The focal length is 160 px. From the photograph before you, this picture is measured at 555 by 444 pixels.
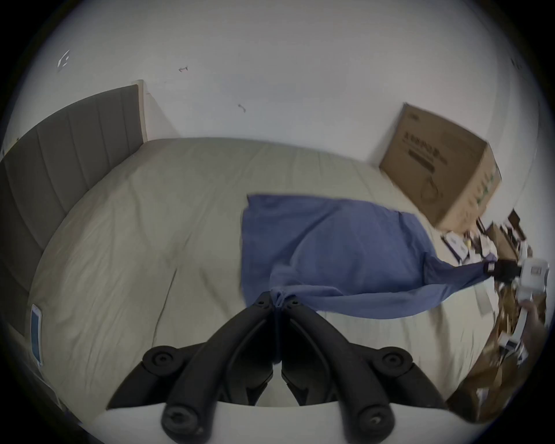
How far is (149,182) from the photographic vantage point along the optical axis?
0.396 metres

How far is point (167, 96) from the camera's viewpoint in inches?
22.26

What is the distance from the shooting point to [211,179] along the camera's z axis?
45.0cm

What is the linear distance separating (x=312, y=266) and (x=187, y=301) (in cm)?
21.3

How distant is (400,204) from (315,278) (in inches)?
23.77

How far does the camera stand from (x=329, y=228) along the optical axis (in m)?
0.347

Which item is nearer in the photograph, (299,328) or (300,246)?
(299,328)

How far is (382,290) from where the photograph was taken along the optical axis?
25.4 cm

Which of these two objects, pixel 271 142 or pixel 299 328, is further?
pixel 271 142

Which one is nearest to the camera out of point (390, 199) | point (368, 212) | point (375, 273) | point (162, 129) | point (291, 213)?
point (375, 273)

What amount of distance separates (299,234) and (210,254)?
0.175 meters

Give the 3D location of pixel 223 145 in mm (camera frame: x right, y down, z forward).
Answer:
(-247, -355, 673)

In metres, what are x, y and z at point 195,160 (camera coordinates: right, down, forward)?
(-0.302, -0.227, 0.528)

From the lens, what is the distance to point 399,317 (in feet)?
0.741

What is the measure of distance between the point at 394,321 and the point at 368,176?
0.694m

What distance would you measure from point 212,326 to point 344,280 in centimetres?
22.5

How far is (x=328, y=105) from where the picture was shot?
2.279 ft

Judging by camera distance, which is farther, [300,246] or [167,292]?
[300,246]

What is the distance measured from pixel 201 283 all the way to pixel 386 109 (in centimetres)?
117.4

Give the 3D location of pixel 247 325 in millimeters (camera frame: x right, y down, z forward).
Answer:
(-14, 49, 68)

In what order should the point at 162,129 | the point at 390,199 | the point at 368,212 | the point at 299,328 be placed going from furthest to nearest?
the point at 162,129 → the point at 390,199 → the point at 368,212 → the point at 299,328

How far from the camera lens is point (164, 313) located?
0.596ft

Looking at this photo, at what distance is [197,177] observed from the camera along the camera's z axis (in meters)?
0.448
